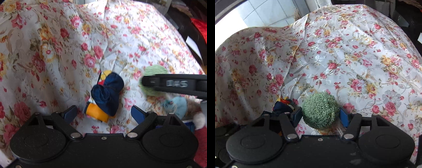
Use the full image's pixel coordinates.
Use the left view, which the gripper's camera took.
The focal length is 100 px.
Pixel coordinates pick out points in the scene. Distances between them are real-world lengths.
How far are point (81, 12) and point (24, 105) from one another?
0.224m

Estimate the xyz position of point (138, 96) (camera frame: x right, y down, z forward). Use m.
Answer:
(0.069, 0.024, 0.186)

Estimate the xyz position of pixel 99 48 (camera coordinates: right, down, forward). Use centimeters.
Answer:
(-1.1, -7.3, 19.1)

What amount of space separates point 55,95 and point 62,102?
0.048 feet

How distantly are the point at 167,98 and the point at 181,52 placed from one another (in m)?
0.203

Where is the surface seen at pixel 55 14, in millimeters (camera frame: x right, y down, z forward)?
(-90, -128, 124)

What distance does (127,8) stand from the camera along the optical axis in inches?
10.88

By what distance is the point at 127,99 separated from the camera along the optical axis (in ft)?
0.606

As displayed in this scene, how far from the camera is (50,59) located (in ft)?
0.369

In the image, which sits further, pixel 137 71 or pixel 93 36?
pixel 137 71

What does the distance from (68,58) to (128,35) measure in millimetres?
198

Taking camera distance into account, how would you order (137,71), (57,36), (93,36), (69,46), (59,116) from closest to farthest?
(59,116), (57,36), (69,46), (93,36), (137,71)

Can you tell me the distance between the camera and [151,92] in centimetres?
15.3

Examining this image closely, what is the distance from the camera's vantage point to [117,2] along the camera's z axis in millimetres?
288

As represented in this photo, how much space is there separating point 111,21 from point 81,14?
0.145m

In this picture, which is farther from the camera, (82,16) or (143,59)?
(143,59)

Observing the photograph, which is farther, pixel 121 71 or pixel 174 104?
pixel 121 71

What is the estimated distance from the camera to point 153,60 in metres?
0.222

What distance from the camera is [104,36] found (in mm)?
211

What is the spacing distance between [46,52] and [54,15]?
0.083m

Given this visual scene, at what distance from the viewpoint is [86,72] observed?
0.178 meters

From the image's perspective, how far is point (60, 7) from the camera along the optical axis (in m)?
0.137

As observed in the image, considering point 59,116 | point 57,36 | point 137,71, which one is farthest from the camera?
point 137,71
